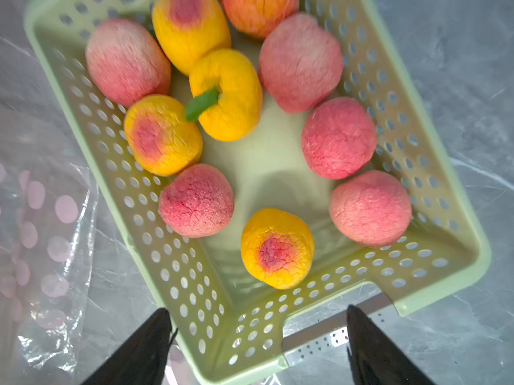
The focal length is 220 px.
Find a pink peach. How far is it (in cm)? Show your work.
Position in the image: (301, 63)
Endpoints: (269, 34), (330, 94)
Span in the image = √((330 - 269)² + (94 - 34)²) = 86 px
True span ≈ 6.4 cm
Distance = focal length × true span / span in the image = 220 × 6.4 / 86 = 16.4 cm
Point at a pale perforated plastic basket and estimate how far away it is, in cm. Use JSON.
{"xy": [230, 314], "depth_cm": 22.4}
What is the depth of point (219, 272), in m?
0.24
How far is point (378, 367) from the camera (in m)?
0.07
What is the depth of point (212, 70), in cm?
17.0
